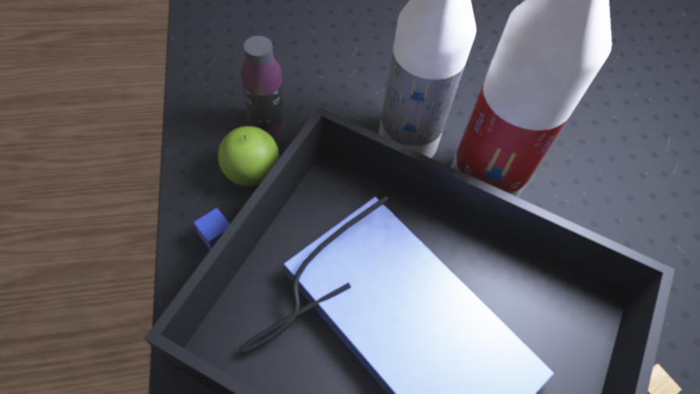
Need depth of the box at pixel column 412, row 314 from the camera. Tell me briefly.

It's roughly 533 mm from the lens.

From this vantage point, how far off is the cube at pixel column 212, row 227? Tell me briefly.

568 mm or so.

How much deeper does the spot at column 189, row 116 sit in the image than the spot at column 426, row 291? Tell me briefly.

Estimated 133 mm.

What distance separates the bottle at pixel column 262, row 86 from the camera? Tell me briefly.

It's roughly 591 mm from the lens.

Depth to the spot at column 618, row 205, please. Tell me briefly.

Roughly 649 mm from the viewpoint.

